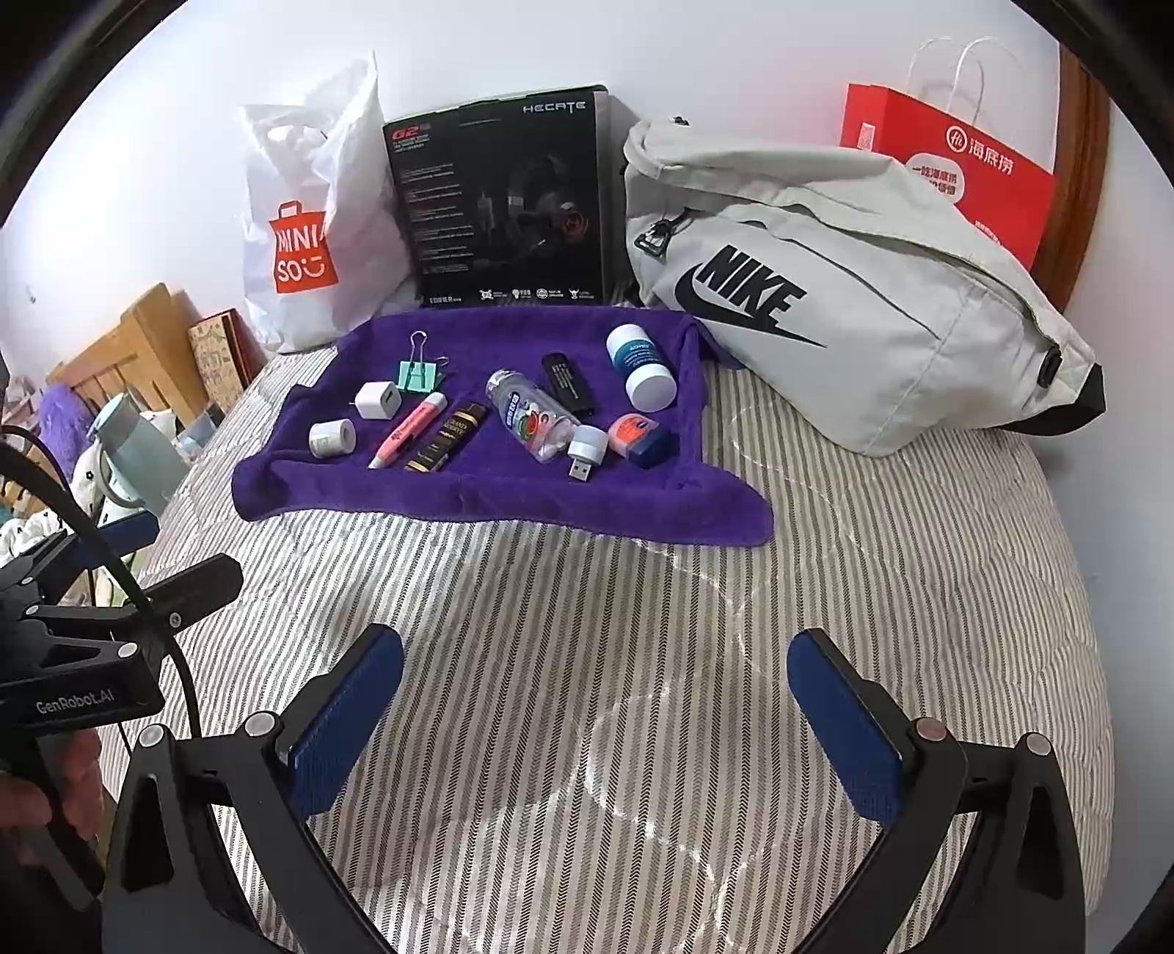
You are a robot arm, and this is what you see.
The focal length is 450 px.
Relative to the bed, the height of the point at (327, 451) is 18 mm.
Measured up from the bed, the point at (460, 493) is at 30 mm.
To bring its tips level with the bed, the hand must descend 104 mm.
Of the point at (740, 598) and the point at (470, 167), the point at (740, 598) is lower.
